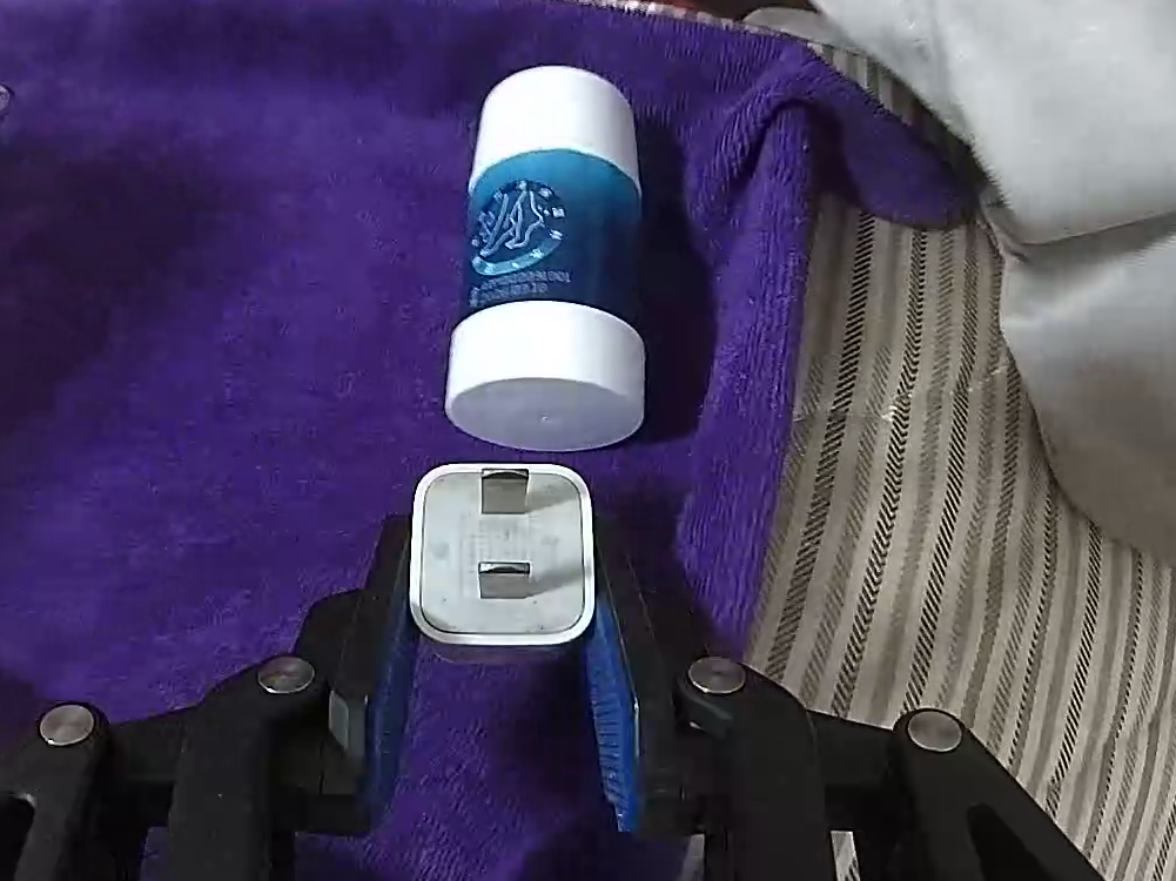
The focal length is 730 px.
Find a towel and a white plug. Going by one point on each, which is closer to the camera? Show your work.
Towel: at (98, 415), depth ≈ 15.7 cm
White plug: at (502, 552), depth ≈ 10.2 cm
Depths: 10.2 < 15.7
Closer to the camera: white plug
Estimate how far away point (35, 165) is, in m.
0.200
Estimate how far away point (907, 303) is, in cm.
16.2
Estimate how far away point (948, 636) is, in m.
0.125
